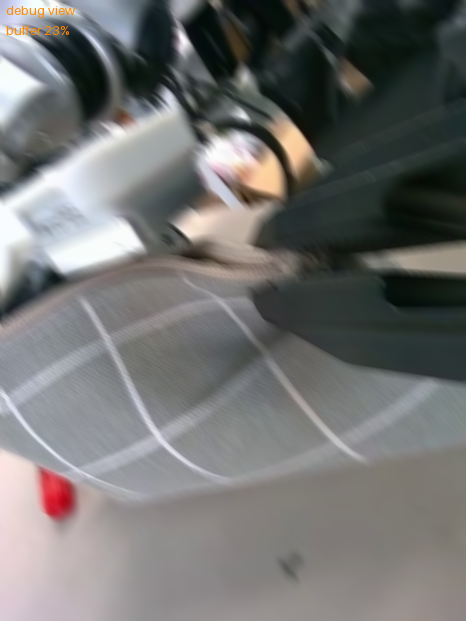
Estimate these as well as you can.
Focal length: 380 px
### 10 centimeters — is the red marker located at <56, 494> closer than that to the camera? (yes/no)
no

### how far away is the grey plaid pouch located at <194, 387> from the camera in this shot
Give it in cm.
10.9

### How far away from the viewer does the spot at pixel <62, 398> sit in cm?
11.1

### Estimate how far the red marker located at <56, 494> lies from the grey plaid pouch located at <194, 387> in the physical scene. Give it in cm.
19.2

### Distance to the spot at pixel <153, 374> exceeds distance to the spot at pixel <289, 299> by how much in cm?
3.3

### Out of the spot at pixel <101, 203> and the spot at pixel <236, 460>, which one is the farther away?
spot at pixel <236, 460>

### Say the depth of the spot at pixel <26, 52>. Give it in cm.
18.4

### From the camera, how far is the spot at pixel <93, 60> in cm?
22.7

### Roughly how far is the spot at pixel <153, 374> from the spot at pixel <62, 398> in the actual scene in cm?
2.8

